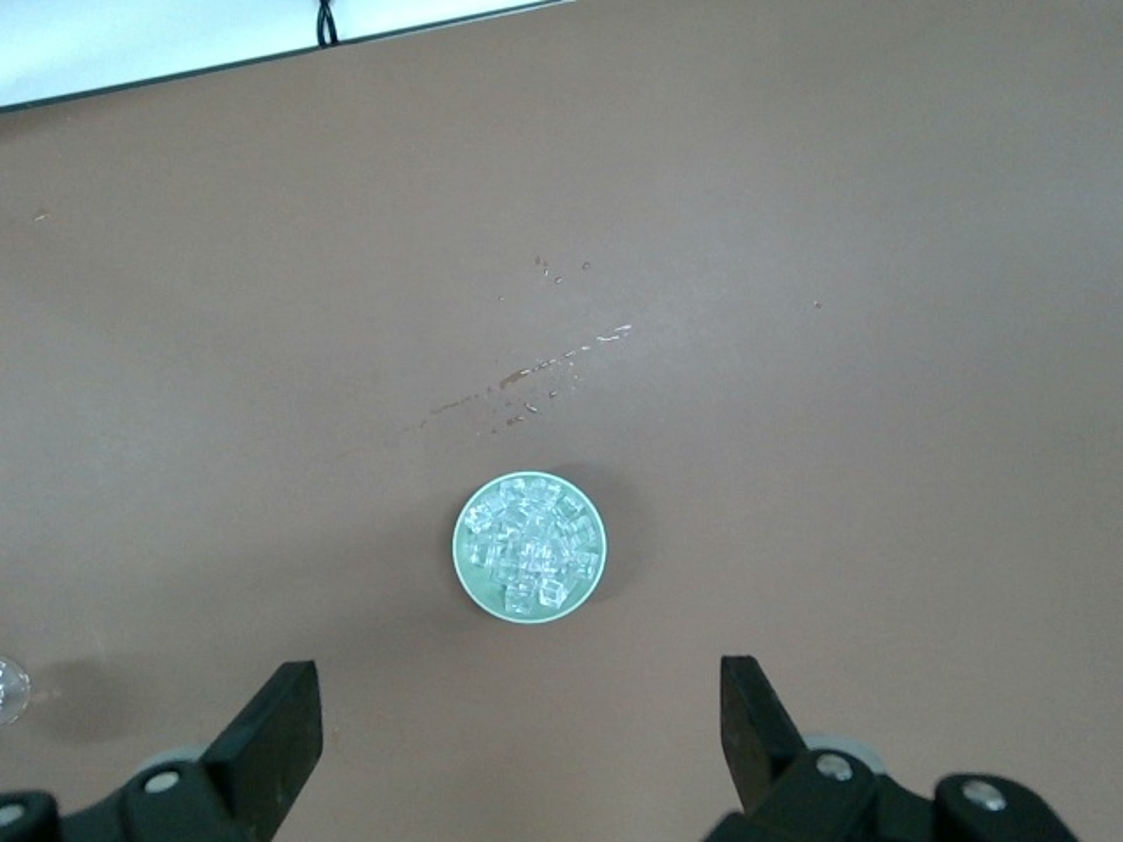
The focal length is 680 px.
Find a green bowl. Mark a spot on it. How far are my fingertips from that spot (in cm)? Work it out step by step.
Where the fingertips would meet: at (520, 670), depth ~ 16.4 cm
Green bowl: at (478, 583), depth ~ 60.6 cm
Forward = object depth - fingertip depth = 60.6 - 16.4 = 44.2 cm
Right of the fingertips ~ -6.7 cm
Down from the fingertips ~ 8.3 cm
Total distance = sqrt(forward**2 + right**2 + down**2) = sqrt(44.2**2 + (-6.7)**2 + 8.3**2) = 45.5 cm
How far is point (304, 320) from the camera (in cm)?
63.9
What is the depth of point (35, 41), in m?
0.608
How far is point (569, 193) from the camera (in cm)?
63.6
